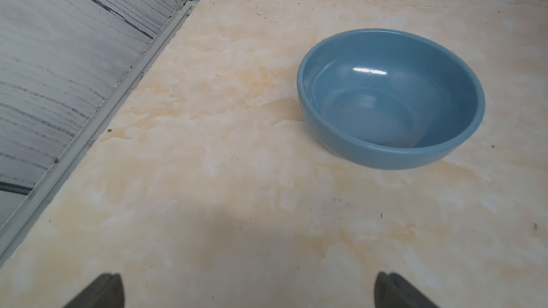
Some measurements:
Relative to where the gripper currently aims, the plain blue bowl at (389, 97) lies 12.3 centimetres right and 0.5 centimetres up.
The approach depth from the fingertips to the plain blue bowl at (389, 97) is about 13.8 centimetres.
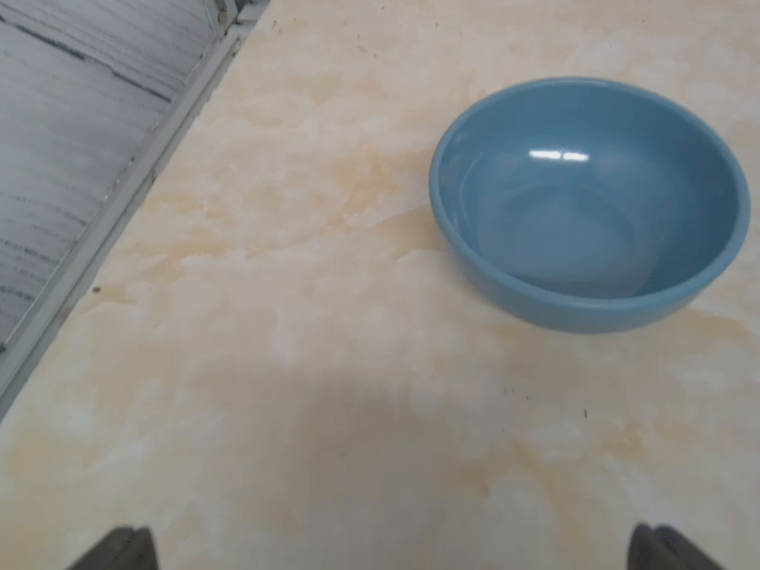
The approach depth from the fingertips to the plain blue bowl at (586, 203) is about 15.5 centimetres.
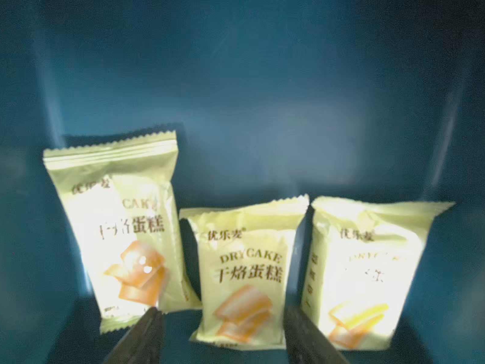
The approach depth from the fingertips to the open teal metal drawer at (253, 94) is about 4.9 centimetres.
